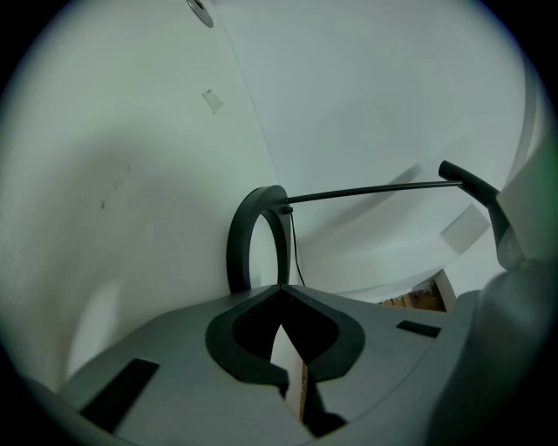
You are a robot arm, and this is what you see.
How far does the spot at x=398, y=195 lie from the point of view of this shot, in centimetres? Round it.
28 centimetres
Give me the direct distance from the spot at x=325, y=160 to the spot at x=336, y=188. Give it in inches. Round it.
3 inches
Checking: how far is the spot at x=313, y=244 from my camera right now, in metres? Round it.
0.42 metres
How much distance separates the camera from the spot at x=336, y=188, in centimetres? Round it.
29 centimetres
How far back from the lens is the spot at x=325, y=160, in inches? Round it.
10 inches
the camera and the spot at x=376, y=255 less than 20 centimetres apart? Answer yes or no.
no
